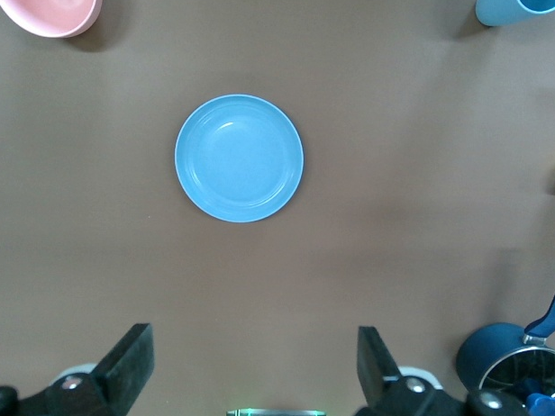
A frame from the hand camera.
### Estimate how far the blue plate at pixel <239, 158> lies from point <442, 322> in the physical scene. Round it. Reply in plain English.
Around 0.47 meters.

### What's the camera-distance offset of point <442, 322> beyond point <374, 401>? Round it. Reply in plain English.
It's 0.52 meters farther away.

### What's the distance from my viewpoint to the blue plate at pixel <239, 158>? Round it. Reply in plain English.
It's about 0.56 meters away.

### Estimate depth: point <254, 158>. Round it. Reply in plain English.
Approximately 0.56 meters.

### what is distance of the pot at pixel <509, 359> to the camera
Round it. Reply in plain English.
The depth is 0.58 meters.

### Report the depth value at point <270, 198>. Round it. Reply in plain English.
Estimated at 0.57 meters.

